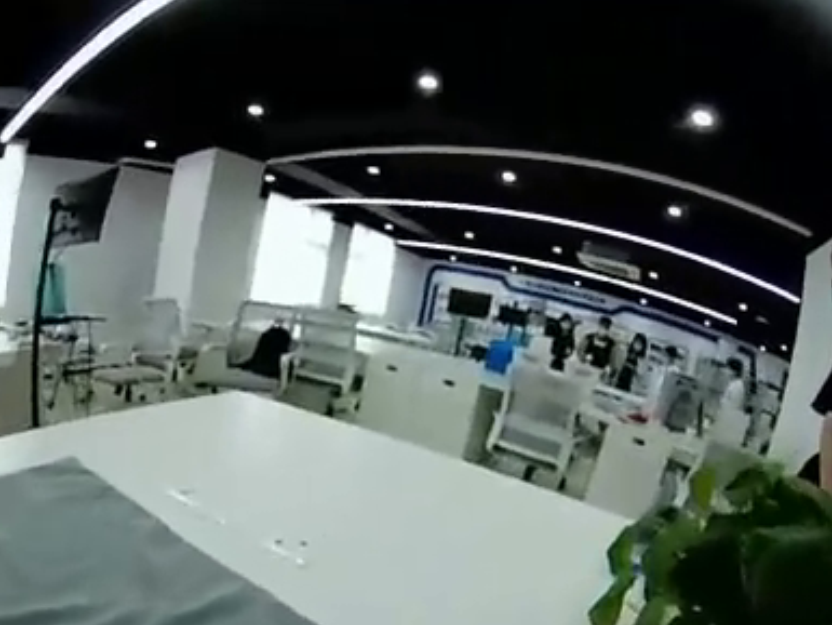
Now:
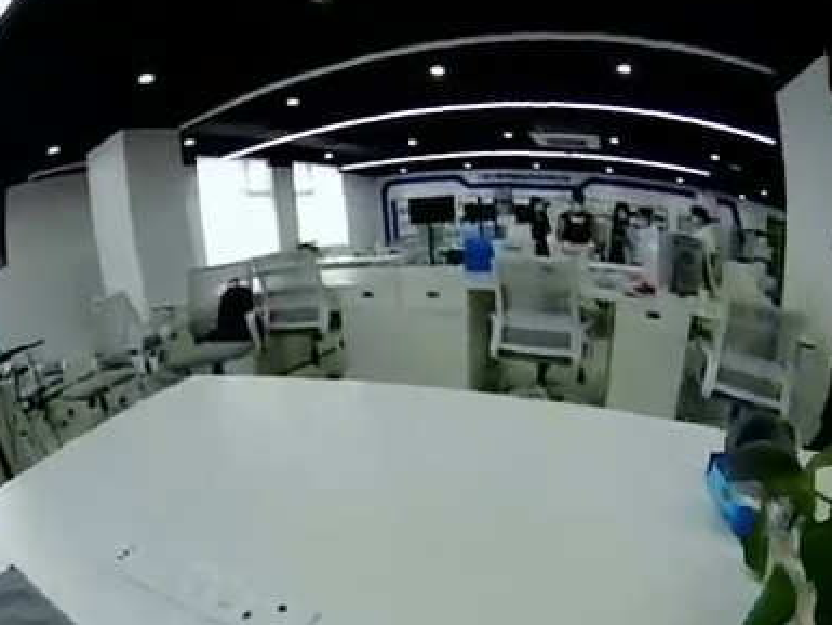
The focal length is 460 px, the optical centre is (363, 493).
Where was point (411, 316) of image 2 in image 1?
[425, 397]
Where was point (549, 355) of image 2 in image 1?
[538, 459]
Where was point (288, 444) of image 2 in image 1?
[316, 458]
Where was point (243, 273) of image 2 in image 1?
[288, 317]
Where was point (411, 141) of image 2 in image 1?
[468, 234]
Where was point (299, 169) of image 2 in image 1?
[358, 232]
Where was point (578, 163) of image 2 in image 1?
[616, 289]
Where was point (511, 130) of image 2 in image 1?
[561, 246]
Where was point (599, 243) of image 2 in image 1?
[614, 369]
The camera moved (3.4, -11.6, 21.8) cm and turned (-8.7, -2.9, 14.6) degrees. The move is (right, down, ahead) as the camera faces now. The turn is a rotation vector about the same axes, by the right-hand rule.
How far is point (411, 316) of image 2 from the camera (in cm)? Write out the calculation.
Same point in image 1: (425, 397)
Lens distortion: too large to triangulate
Depth ≈ 243.6 cm
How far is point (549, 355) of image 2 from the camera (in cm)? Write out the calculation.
Same point in image 1: (538, 459)
Lens distortion: too large to triangulate
Depth ≈ 215.5 cm
